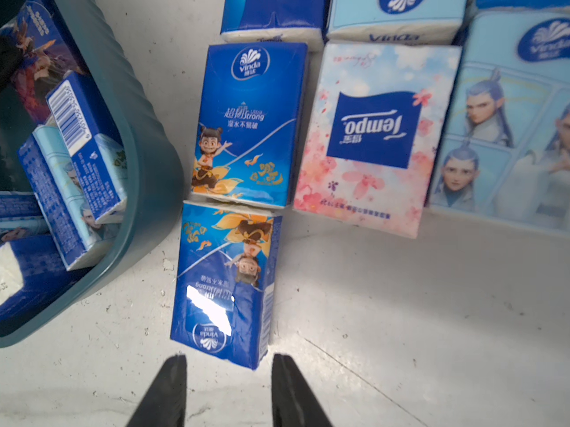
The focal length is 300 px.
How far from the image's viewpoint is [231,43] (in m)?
0.152

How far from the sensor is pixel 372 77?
134mm

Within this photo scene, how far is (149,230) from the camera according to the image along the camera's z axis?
14.3cm

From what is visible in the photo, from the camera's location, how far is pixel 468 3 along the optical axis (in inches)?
5.20

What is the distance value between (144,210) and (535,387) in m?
0.188

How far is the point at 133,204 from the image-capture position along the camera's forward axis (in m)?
0.116

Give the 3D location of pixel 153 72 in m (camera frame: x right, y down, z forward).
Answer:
(-0.088, -0.089, 0.183)

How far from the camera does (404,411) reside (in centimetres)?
16.4

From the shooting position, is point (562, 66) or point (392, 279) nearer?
point (562, 66)

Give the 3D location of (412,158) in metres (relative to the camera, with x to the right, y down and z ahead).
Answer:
(0.050, -0.021, 0.132)

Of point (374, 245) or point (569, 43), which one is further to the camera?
point (374, 245)

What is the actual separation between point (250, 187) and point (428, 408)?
132 mm

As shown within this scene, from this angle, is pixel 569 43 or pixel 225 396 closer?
pixel 569 43

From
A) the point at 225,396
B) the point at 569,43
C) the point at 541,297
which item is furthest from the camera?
the point at 225,396

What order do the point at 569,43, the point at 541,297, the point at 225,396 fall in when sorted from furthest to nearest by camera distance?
the point at 225,396 → the point at 541,297 → the point at 569,43

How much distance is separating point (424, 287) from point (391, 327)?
0.079 feet

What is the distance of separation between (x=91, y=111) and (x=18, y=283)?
0.278ft

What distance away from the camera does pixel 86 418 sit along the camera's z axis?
0.674 ft

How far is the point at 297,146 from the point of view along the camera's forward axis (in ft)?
0.495

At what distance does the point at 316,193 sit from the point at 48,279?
138 mm

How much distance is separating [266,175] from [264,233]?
26 mm

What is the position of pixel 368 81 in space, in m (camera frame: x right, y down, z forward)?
(0.034, -0.053, 0.134)

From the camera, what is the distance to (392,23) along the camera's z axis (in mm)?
131
